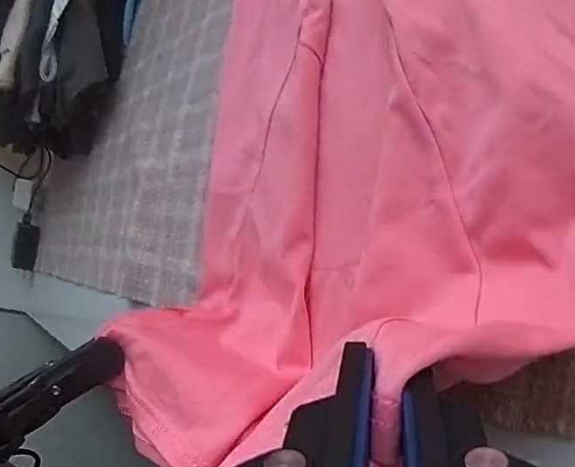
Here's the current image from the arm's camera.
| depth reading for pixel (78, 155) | 59.9 centimeters |
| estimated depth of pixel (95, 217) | 50.1 centimeters |
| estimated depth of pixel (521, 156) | 14.0 centimeters |
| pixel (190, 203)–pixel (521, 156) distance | 23.4 centimeters |
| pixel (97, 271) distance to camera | 47.1 centimeters |
